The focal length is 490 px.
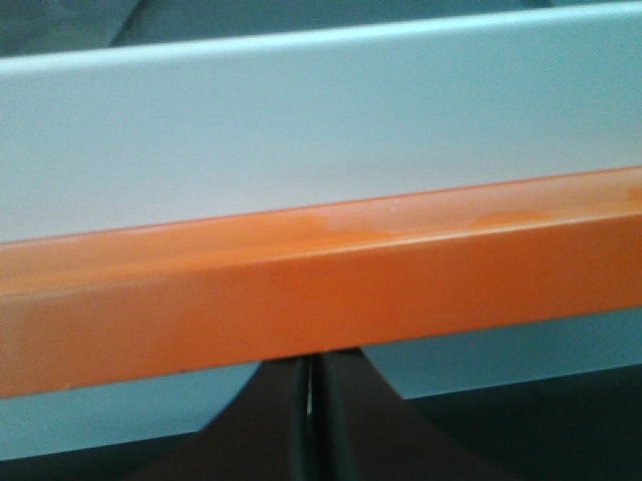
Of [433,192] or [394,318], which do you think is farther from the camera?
[433,192]

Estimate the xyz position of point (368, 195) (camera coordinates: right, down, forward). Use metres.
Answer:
(0.013, -0.005, 0.113)

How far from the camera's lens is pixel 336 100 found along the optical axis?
4.01 inches

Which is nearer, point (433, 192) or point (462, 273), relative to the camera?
point (462, 273)

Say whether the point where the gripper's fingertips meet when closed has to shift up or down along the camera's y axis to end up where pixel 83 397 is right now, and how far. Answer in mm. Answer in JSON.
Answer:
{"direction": "down", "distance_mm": 51}

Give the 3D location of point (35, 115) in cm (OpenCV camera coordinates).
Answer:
(-5.4, -2.0, 9.6)

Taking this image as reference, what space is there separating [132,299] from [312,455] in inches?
1.82

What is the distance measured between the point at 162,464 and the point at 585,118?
0.108 metres

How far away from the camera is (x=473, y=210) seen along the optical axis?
0.329 feet

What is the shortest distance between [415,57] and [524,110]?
0.028 meters

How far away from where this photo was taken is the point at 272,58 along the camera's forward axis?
0.097 metres

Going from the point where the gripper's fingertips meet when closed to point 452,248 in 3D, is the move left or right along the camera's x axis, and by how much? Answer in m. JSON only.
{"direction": "right", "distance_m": 0.026}

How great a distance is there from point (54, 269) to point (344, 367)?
5.7cm

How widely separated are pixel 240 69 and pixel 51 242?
55 millimetres

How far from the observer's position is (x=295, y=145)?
106 millimetres

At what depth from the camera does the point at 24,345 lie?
8.7 centimetres

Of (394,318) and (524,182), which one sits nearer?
(394,318)

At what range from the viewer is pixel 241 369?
0.167m

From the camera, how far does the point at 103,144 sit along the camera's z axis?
0.330ft

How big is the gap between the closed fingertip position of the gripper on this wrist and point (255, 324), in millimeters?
33

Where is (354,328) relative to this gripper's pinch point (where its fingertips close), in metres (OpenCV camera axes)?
(0.008, -0.009, -0.028)

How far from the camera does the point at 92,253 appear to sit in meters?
0.100

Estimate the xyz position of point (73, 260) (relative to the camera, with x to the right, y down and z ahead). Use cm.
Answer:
(-4.7, 0.8, 9.7)

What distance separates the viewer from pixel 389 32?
0.321ft
